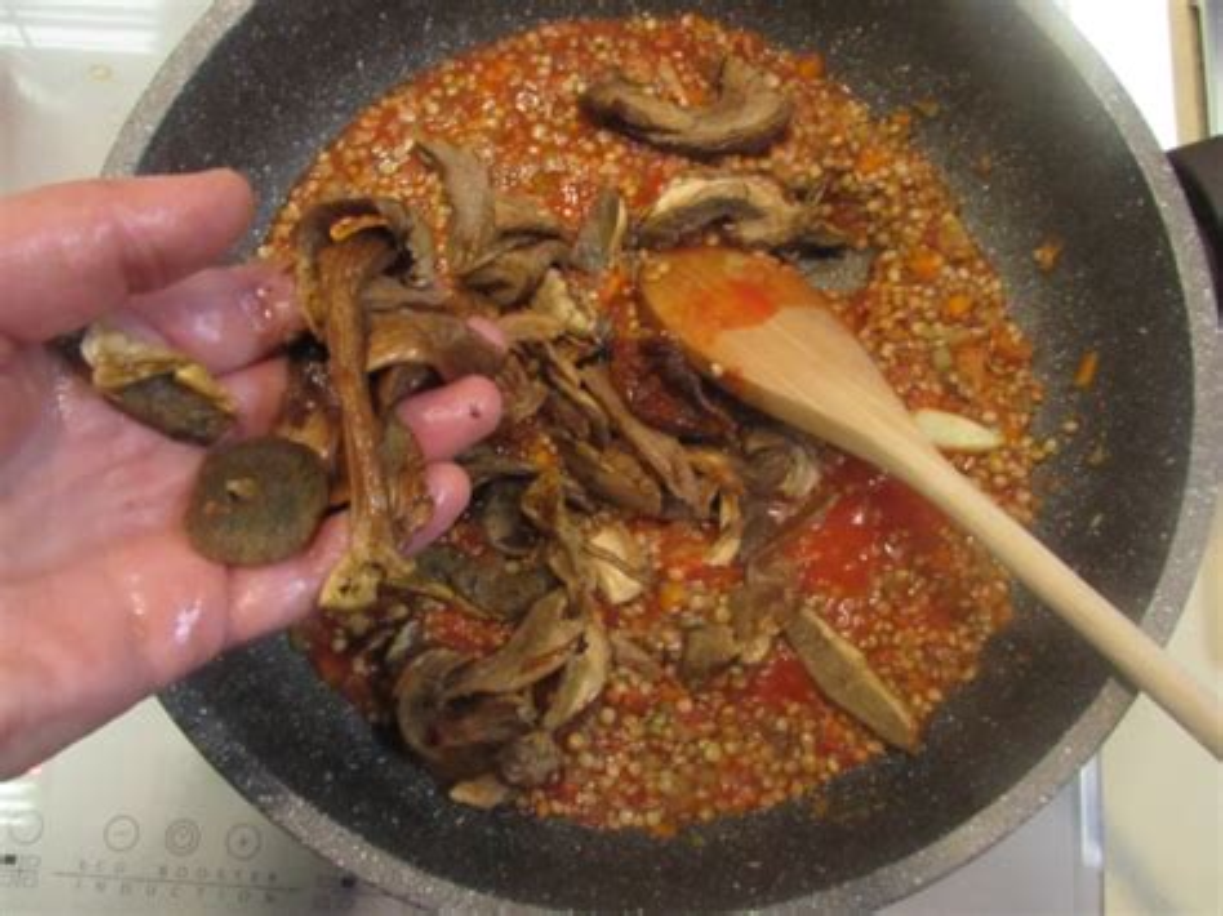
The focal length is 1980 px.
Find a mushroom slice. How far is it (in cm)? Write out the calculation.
Location: (359, 432)
Edge pixels: (349, 236), (370, 605)
Span in the image = √((370 − 349)² + (605 − 236)²) = 370 px
Physical span ≈ 7.5 cm
Distance from the camera = focal length × physical span ÷ span in the image = 1980 × 7.5 ÷ 370 = 40.1 cm
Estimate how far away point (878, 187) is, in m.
0.476
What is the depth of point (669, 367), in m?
0.448
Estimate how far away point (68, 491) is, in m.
0.403
